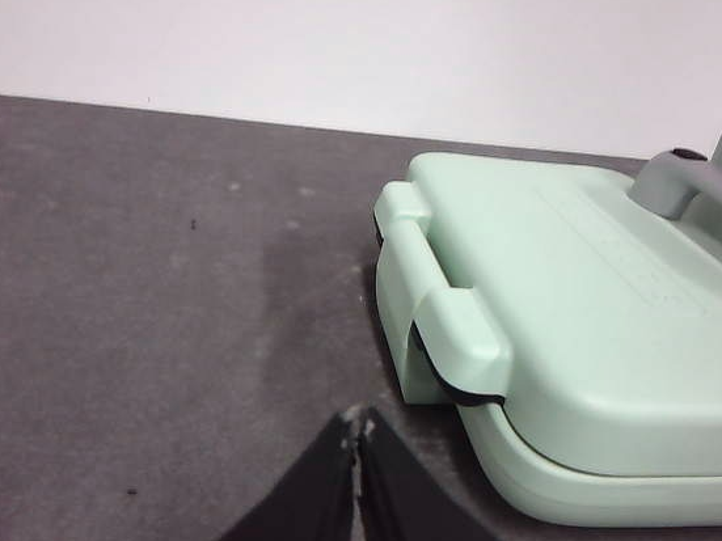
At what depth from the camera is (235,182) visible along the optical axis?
53.7cm

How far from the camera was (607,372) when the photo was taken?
22.0 cm

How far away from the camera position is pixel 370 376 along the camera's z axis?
332 mm

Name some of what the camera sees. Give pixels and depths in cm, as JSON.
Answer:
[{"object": "bare bench", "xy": [123, 298], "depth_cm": 36.1}, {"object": "grill plate", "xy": [583, 312], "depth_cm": 25.1}]

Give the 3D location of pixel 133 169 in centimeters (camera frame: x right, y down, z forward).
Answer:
(-20.2, -8.9, 53.0)

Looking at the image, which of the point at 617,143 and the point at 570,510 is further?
the point at 617,143

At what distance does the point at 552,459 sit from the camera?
0.220 meters

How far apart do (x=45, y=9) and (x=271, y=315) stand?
460 mm

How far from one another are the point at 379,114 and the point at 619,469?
0.569m

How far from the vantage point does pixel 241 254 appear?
42.8 cm

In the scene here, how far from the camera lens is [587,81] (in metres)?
0.737

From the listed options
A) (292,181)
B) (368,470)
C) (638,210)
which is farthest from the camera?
(292,181)

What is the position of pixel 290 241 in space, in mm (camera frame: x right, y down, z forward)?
(-54, -22, 457)

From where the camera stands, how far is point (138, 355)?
318mm

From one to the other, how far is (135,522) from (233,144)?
17.94 inches

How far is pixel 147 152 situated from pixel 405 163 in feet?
0.868

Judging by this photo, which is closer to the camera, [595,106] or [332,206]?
[332,206]

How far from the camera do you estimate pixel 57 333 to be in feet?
1.064
